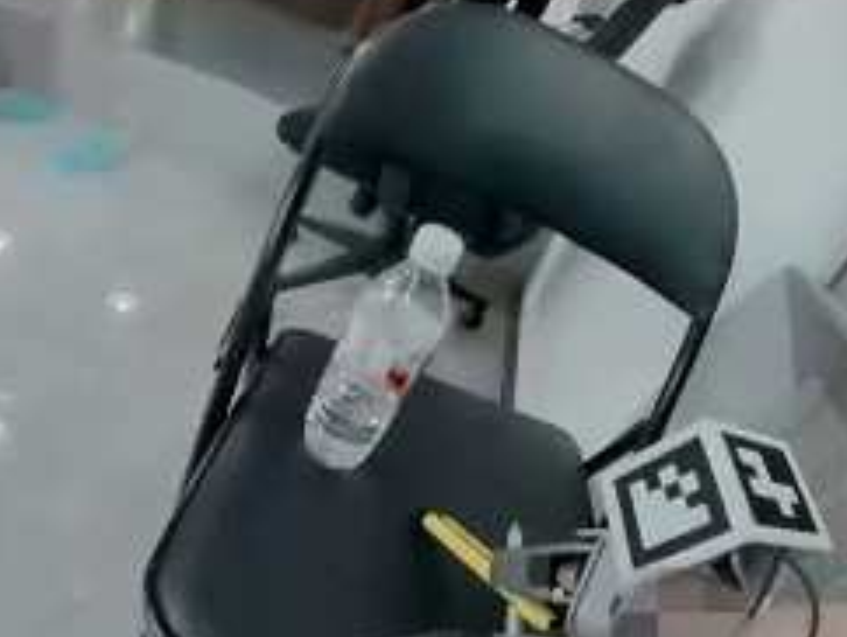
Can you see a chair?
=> yes
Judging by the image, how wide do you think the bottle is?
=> 0.063m
